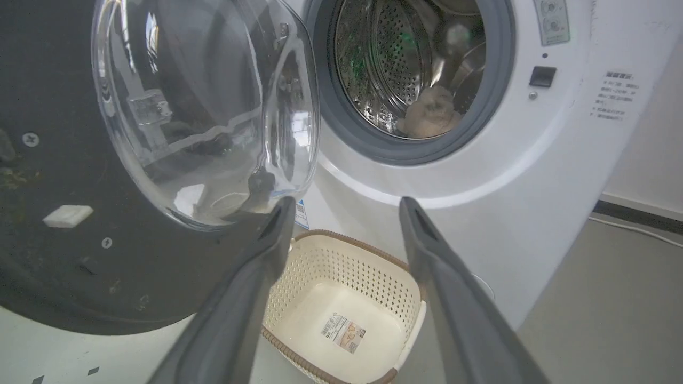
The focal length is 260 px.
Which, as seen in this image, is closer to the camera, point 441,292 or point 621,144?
point 441,292

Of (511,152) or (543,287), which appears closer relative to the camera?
(511,152)

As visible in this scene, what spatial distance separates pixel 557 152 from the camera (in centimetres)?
30.3

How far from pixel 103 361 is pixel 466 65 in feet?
3.573

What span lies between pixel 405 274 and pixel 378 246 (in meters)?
0.119

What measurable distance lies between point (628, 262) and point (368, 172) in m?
0.714

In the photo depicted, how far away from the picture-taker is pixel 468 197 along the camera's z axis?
41.0cm

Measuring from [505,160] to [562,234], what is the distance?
127 millimetres

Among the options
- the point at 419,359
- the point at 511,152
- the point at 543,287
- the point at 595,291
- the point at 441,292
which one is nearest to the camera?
the point at 441,292

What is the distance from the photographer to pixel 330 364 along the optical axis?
499 millimetres

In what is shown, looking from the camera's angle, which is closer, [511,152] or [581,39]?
[581,39]

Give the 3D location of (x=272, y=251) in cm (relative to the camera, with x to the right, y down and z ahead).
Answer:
(-2.1, 2.0, 8.4)

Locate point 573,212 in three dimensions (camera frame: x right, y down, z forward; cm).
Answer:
(30.0, 2.8, 32.4)

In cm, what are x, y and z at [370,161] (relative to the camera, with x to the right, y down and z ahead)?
(6.0, -5.6, 51.4)

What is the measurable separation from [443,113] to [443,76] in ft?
0.828

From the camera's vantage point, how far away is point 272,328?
54.8cm

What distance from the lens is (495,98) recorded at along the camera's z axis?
33.0 centimetres

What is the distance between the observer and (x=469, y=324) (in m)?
0.061

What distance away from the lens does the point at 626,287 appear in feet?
1.863

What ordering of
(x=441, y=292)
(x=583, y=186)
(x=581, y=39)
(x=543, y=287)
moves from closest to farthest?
(x=441, y=292)
(x=581, y=39)
(x=583, y=186)
(x=543, y=287)

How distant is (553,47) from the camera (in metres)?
0.271

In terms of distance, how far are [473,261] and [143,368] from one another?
69.4 centimetres

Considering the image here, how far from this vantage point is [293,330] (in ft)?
1.836
